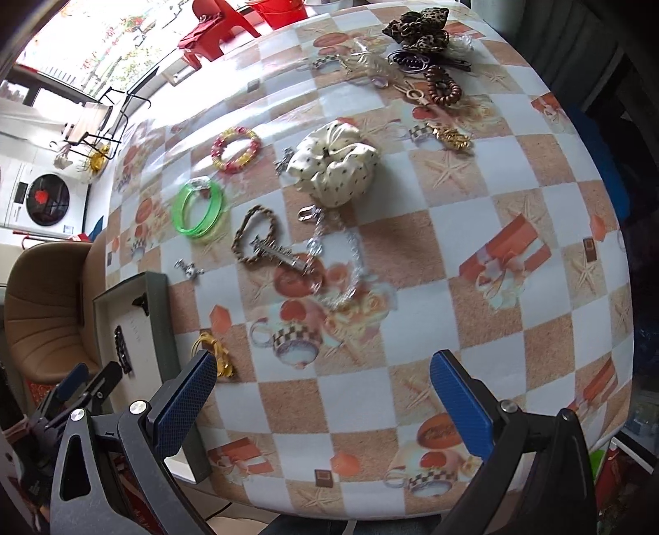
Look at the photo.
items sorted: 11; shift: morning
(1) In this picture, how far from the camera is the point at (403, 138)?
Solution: approx. 0.215 m
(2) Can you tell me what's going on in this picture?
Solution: Two black gripper arms with blue pads reach toward a table with a checkered, patterned cover, where bracelets, hair ties and other small accessories are spread out beside an open box.
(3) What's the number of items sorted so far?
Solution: So far, 11 items have been sorted.
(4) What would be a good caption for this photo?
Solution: Bracelets and hair accessories wait to be sorted on a checkered tabletop.
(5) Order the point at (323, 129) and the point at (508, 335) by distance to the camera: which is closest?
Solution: the point at (508, 335)
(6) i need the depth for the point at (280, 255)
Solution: approx. 0.233 m
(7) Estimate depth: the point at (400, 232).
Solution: approx. 0.213 m
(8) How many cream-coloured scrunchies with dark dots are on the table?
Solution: Just one
